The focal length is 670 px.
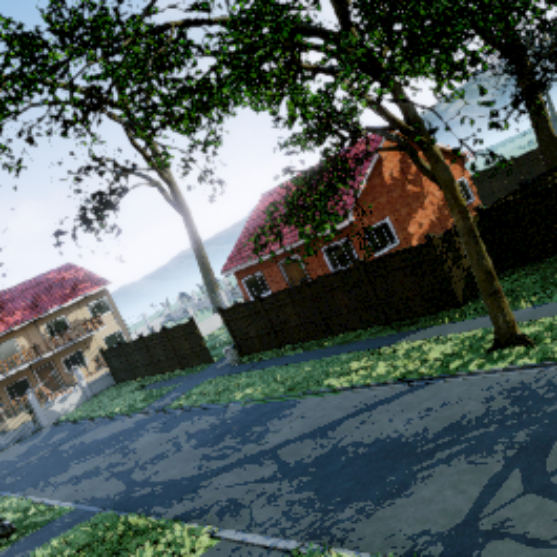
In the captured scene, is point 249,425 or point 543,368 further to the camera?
point 249,425

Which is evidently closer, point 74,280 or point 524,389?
point 524,389

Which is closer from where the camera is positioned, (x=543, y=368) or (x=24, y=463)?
(x=543, y=368)

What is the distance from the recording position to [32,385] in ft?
161

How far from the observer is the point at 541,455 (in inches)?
451

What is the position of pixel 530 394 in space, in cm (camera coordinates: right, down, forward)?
(482, 233, 1411)

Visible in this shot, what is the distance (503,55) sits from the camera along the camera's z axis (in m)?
35.1

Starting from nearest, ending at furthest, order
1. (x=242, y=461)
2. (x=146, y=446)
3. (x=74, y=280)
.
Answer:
(x=242, y=461), (x=146, y=446), (x=74, y=280)

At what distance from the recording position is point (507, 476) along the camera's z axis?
36.8 ft

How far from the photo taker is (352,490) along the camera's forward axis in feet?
42.4

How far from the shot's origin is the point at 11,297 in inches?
2069

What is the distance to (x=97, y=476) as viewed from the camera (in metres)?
22.0

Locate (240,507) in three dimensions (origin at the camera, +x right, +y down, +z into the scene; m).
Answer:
(-0.89, 4.96, 14.29)

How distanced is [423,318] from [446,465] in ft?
36.8

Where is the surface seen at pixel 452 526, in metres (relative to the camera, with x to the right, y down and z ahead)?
(2.50, 3.72, 10.35)

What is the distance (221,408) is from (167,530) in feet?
32.8

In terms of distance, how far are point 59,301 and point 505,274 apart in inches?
1470

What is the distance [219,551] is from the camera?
1251cm

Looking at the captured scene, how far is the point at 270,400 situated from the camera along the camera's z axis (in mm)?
22387

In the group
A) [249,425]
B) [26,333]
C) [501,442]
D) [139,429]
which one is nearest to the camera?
[501,442]

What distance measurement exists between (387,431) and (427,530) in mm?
4700

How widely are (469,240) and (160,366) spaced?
24.2 meters

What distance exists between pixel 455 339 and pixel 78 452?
53.2 ft
